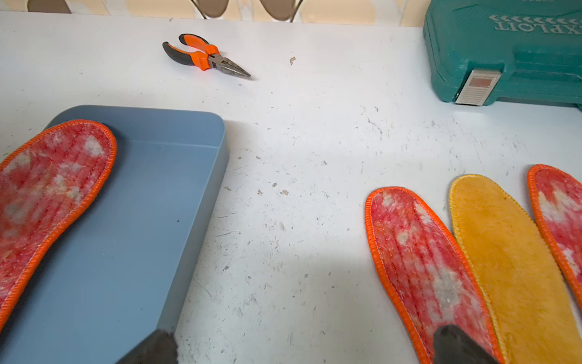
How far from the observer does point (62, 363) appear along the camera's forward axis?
0.195m

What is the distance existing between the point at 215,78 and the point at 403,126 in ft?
0.888

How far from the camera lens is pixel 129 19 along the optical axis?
1.723 feet

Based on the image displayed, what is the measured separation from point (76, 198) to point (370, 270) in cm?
28.3

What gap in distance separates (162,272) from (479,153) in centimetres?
34.7

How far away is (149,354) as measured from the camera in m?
0.084

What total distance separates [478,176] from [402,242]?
0.387 ft

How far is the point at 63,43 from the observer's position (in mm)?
479

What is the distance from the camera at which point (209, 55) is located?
1.318 ft

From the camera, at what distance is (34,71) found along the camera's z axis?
0.430m

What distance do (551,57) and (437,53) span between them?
0.125m

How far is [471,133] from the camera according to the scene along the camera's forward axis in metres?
0.312

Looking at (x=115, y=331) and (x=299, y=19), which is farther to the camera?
(x=299, y=19)

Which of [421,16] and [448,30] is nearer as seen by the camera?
[448,30]

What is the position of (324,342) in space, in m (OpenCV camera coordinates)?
(0.026, 0.114, 0.197)

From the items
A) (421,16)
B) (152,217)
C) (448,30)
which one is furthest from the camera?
(421,16)

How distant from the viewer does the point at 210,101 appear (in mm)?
370

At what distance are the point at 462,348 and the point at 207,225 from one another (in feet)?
0.720

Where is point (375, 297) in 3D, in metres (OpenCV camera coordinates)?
(0.071, 0.089, 0.214)

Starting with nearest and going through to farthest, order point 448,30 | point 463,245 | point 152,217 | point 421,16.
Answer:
point 463,245 < point 152,217 < point 448,30 < point 421,16

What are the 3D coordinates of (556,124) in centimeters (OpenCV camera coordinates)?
(32.3, -6.4, 31.5)

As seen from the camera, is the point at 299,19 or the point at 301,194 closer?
the point at 301,194

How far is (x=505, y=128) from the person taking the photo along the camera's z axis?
315 millimetres
